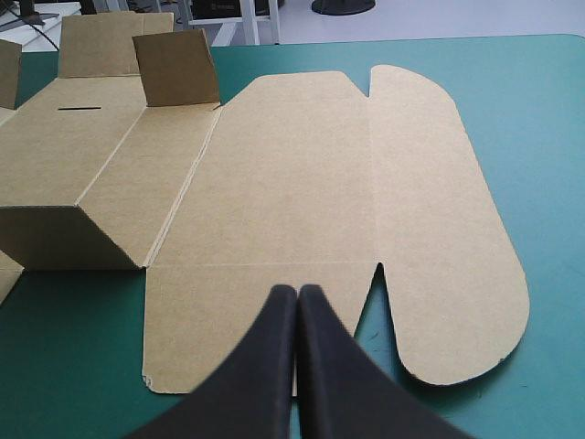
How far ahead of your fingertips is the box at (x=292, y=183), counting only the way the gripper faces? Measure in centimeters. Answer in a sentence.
Ignoring sideways offset, the box at (x=292, y=183) is ahead of the fingertips along the approach axis by 30.8 cm.
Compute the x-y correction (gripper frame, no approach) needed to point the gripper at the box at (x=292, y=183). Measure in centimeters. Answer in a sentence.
Aligning the claw with the box at (x=292, y=183) in the end effector's frame takes 0.1 cm left and 6.7 cm down.
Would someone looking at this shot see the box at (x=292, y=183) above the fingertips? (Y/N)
Y.
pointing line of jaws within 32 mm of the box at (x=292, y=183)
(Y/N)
N.
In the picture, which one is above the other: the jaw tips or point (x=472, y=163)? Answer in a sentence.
Point (x=472, y=163) appears above the jaw tips in the picture.
